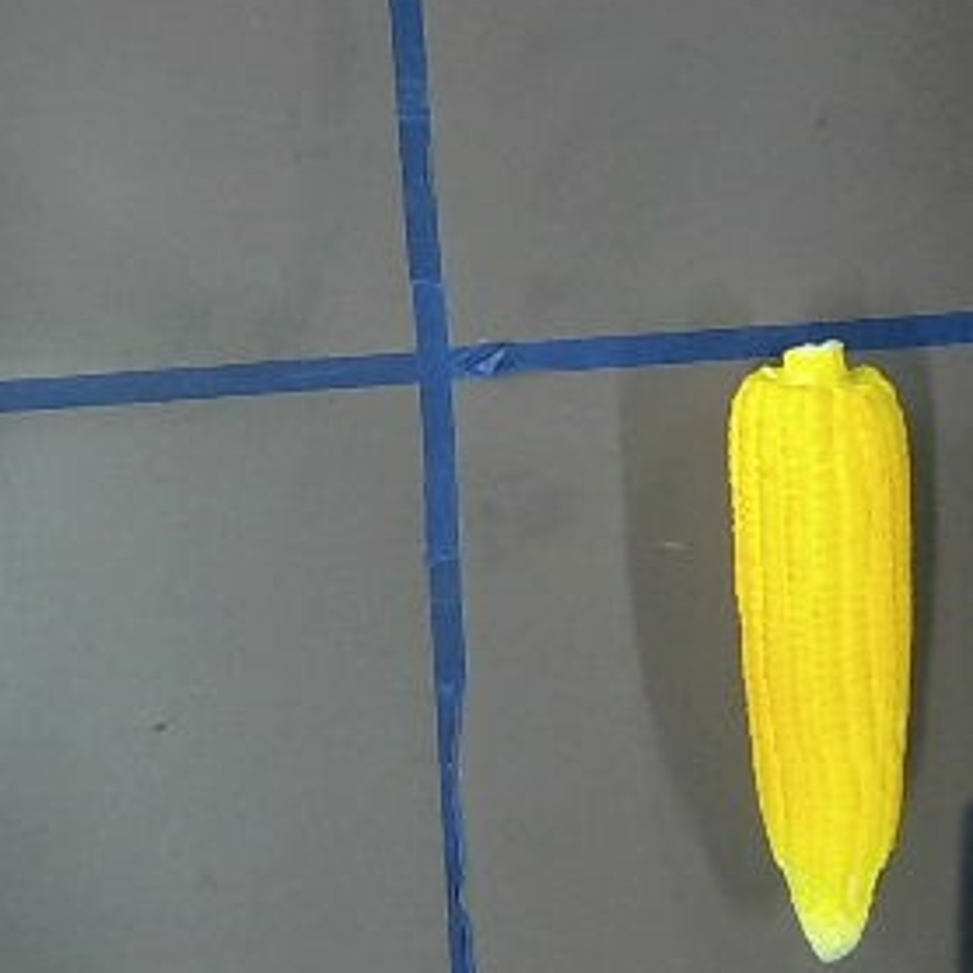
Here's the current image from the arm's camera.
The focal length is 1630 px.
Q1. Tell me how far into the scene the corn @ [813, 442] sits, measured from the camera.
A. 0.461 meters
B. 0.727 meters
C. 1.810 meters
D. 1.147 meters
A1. A.

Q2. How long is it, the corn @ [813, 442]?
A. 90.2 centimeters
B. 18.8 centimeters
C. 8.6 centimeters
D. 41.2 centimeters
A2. B.

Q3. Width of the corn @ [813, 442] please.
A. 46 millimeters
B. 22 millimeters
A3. A.

